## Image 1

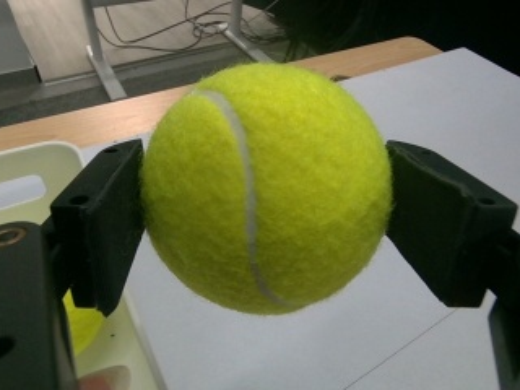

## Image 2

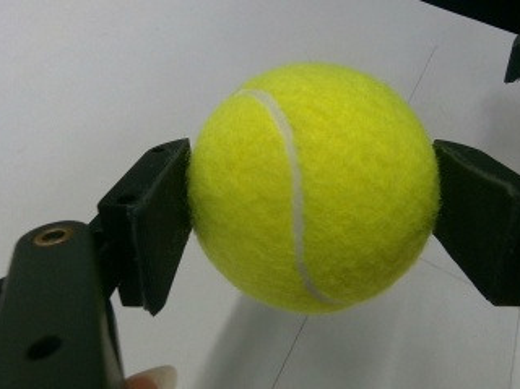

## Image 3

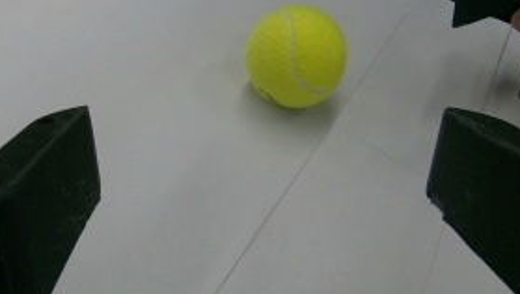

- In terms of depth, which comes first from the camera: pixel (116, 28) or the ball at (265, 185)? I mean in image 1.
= ball at (265, 185)
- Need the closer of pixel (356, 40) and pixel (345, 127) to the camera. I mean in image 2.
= pixel (345, 127)
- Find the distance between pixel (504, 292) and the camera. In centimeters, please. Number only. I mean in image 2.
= 7.5
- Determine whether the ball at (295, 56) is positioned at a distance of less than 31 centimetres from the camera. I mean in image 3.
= Yes
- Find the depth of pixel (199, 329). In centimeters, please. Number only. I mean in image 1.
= 23.8
